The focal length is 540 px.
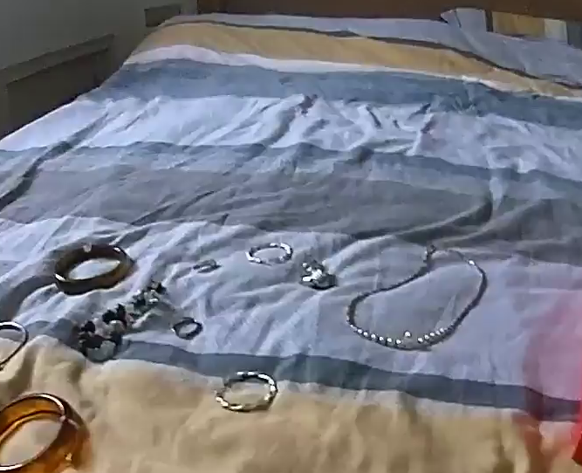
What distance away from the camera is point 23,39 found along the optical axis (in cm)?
169.7

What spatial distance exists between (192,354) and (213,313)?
0.048 meters

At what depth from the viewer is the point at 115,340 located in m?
0.386

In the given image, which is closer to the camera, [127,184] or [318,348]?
[318,348]

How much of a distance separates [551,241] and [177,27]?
1.461 m

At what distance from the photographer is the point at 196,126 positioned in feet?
2.960

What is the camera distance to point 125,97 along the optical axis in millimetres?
1195

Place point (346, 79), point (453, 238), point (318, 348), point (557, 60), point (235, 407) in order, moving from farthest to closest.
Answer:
1. point (557, 60)
2. point (346, 79)
3. point (453, 238)
4. point (318, 348)
5. point (235, 407)

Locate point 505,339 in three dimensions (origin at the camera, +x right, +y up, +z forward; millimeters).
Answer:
(158, -72, 366)

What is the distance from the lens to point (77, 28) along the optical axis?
77.27 inches

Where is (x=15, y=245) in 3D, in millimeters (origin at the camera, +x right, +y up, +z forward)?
(-308, 5, 547)

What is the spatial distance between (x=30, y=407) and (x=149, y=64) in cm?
131.1

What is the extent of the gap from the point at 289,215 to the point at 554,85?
45.82 inches

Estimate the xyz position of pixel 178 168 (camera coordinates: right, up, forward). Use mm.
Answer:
(-149, 94, 705)

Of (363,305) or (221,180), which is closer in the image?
(363,305)

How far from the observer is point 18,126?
1.750 meters

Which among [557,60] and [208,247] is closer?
[208,247]

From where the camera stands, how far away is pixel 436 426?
29.0 cm

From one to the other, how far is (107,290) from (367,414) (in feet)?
0.850

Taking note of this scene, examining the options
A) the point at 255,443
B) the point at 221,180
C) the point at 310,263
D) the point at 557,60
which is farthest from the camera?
the point at 557,60

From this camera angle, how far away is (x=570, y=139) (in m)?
0.856

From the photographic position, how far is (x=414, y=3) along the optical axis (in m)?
1.735

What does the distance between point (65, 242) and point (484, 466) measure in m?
0.460
